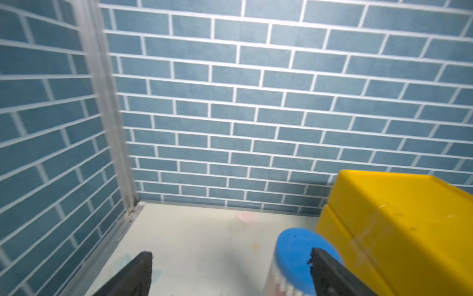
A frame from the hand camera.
Is the blue-lidded jar at 289,278 within 2 in of the gripper's line of approach? no
How far must the end effector move forward until its tips are level with the blue-lidded jar at 289,278? Tell me briefly. Close to 1.2 in.
